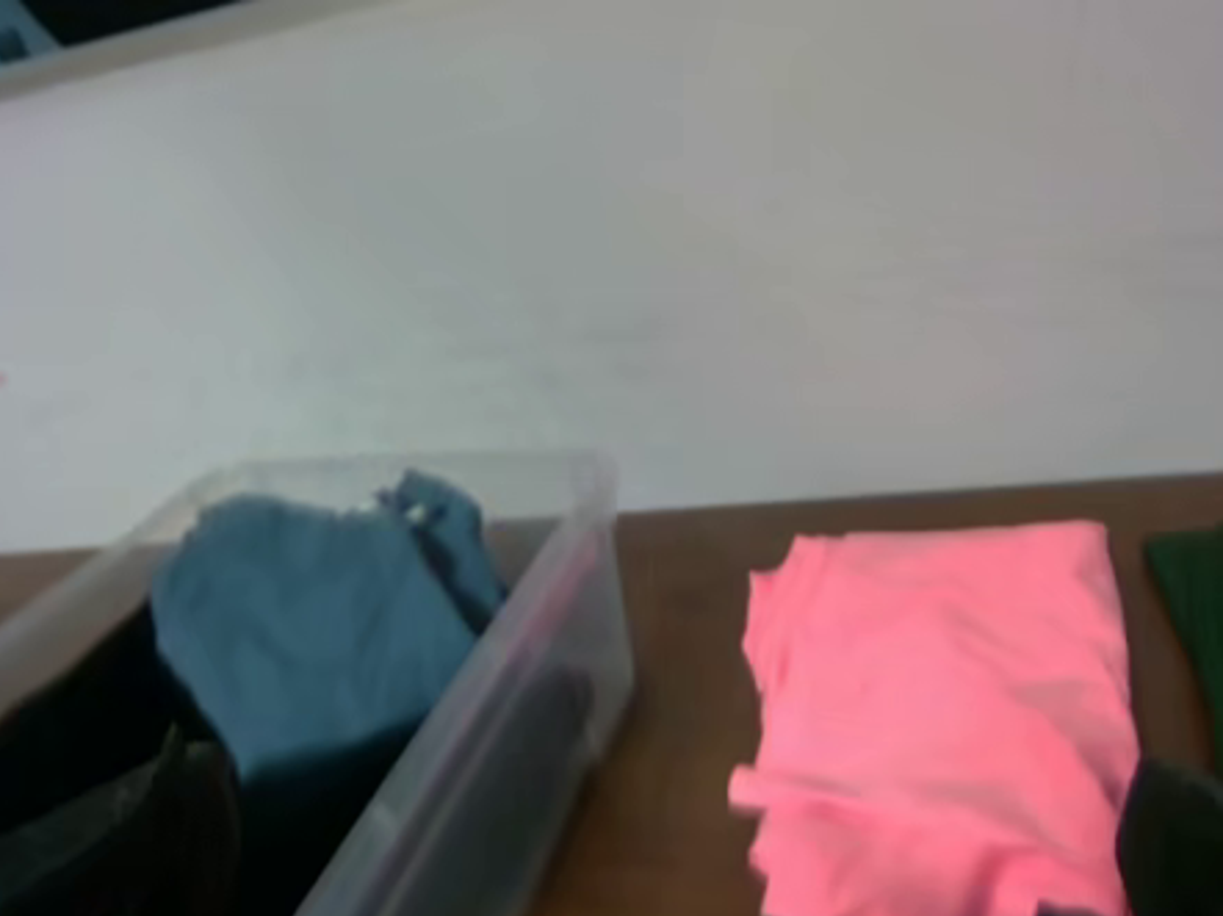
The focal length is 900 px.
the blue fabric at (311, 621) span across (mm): 142
